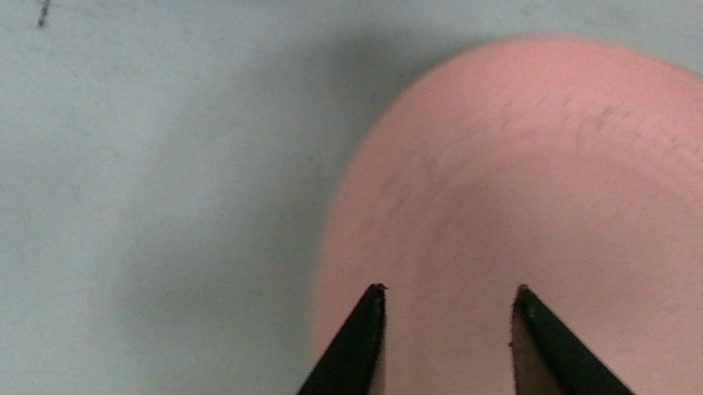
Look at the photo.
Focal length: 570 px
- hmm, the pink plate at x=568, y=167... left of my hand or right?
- right
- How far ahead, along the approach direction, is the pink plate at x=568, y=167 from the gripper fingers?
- 127 mm
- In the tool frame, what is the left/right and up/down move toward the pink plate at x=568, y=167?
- right: 67 mm, down: 48 mm
